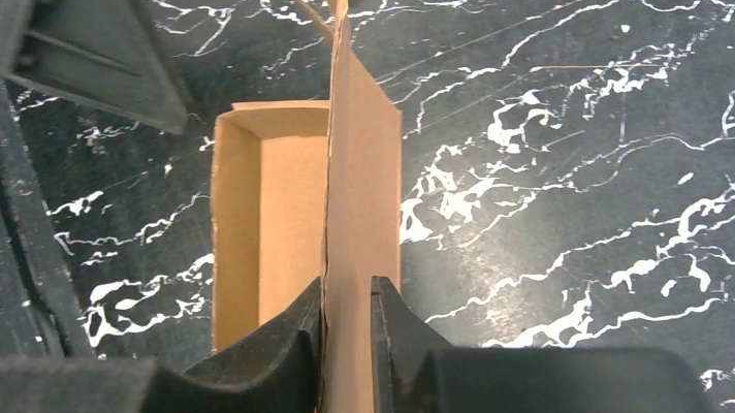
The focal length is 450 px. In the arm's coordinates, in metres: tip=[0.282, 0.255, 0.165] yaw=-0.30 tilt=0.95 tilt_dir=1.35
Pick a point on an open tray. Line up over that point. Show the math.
Open tray: pixel (264, 208)
Going straight down, the gripper lands at: (379, 275)
Gap right in the picture ≈ -0.077 m
Gap up in the picture ≈ 0.044 m
Picture right, in the arm's axes = (cos(yaw), sin(yaw)) = (cos(-0.30), sin(-0.30)) = (0.955, -0.296)
Picture up, in the arm's axes = (-sin(yaw), cos(yaw)) = (0.296, 0.955)
Move = gap right · picture right + gap up · picture up = -0.077 · (0.955, -0.296) + 0.044 · (0.296, 0.955) = (-0.061, 0.065) m
New position = tip + move = (0.282, 0.255) + (-0.061, 0.065) = (0.221, 0.320) m
Length of the move = √((-0.061)² + 0.065²) = 0.089 m
Already lined up (within 0.02 m)? 0.089 ≥ 0.02, so no
